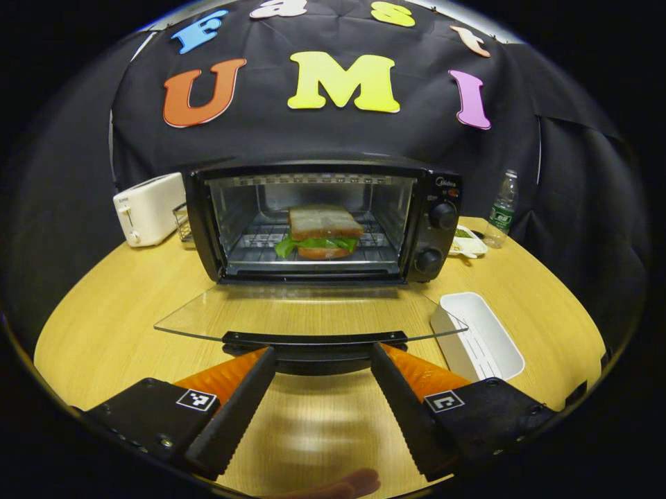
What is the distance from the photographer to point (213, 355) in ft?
0.62

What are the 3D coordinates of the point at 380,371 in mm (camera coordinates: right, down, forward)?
(30, 85, 115)

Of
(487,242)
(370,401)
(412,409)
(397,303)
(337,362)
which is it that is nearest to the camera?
(412,409)

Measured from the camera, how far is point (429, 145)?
0.56 metres

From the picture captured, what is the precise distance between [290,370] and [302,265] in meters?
0.17

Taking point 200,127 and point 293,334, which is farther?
point 200,127

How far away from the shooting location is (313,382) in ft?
0.58

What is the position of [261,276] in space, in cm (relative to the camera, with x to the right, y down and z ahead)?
(-9.4, 4.0, 27.8)

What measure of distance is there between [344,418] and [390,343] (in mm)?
96

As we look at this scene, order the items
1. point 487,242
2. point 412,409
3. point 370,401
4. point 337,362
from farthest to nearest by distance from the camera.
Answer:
point 487,242 → point 370,401 → point 337,362 → point 412,409

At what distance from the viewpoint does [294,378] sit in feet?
0.59

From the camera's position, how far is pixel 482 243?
1.307 feet

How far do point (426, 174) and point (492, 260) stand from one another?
306 mm

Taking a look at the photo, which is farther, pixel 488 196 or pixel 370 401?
pixel 488 196

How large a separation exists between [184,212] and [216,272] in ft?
0.60

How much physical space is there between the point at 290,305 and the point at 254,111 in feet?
1.90

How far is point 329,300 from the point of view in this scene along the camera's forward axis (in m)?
0.28

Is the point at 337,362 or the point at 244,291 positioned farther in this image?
the point at 244,291

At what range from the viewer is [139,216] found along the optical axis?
1.087 feet

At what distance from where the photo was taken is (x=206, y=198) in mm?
217

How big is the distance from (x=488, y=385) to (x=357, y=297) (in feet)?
0.74

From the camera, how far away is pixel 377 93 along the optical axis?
1.552 feet

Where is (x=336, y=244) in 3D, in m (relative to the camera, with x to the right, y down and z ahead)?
(0.004, -0.007, 0.283)
